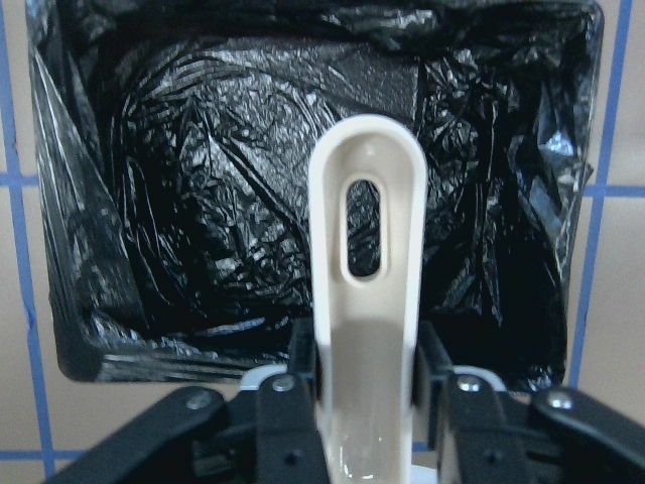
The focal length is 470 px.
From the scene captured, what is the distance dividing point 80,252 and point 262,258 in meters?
0.133

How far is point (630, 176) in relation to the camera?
1.285 ft

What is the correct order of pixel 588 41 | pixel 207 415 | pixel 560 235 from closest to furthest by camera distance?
pixel 207 415 → pixel 588 41 → pixel 560 235

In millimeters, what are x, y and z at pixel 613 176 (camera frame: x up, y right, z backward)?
(54, 240, -389)

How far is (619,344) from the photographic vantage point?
1.365 feet

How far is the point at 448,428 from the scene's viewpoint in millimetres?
95

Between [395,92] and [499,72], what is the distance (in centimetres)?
7.4

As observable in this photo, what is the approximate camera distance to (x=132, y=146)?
1.111 feet

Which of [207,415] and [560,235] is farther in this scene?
[560,235]

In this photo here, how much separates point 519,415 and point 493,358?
0.278 meters

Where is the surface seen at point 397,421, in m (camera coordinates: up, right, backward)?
(-0.060, 0.023, -0.155)

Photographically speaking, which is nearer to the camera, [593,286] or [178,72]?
[178,72]

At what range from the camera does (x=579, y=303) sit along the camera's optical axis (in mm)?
405

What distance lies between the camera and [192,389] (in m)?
0.107

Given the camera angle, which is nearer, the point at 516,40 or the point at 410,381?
the point at 410,381

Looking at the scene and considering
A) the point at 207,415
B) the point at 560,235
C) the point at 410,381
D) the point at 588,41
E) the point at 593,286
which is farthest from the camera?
the point at 593,286

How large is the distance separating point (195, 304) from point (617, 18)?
0.397 m

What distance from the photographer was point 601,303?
406mm

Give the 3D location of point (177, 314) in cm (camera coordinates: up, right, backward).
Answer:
(-5.6, -11.3, -35.5)

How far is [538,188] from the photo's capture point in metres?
0.342

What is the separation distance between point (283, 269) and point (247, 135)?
105mm

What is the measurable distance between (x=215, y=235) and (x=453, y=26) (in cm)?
22.7

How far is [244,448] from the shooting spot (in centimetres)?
10.5
